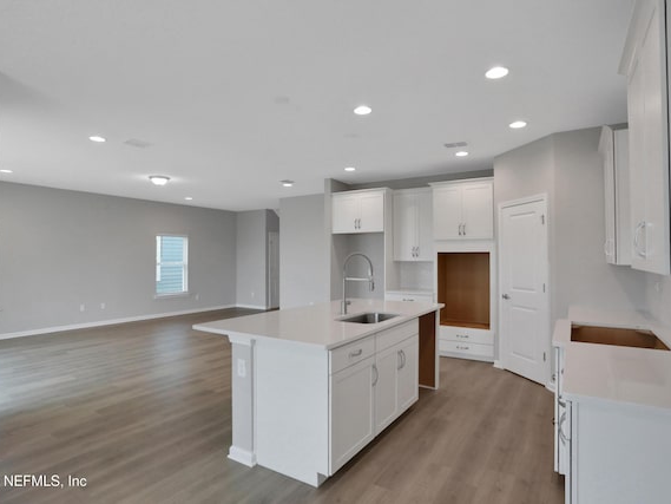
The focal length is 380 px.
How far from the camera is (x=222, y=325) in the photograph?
8.45 feet

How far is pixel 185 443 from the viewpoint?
278 centimetres

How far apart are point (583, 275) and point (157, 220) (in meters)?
8.18

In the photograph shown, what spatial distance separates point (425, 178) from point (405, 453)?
172 inches

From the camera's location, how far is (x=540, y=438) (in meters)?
2.87

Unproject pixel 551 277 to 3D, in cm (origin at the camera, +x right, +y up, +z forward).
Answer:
(224, -27, 394)

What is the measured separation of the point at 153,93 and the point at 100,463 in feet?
8.78

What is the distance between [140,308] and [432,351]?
687cm

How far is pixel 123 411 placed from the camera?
3.36 meters

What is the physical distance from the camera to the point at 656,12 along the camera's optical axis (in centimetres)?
126

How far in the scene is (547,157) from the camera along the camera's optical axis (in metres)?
4.03

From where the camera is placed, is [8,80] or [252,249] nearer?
[8,80]

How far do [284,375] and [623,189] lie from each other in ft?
9.52

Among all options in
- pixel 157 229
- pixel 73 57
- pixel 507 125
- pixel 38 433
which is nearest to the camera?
pixel 73 57

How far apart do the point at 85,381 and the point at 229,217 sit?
663 centimetres

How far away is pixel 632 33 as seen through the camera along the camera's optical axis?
163 cm

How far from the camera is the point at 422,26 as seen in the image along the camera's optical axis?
6.91 feet

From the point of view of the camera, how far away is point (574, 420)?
1345 mm

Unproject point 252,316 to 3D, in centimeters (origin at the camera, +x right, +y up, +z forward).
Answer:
(-64, -50, 290)

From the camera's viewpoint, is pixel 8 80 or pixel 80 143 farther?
pixel 80 143

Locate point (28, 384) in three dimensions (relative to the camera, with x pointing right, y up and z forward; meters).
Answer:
(-3.34, -1.44, 4.10)

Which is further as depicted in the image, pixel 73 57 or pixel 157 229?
pixel 157 229

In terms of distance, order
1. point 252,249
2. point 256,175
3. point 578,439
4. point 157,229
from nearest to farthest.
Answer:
point 578,439 → point 256,175 → point 157,229 → point 252,249
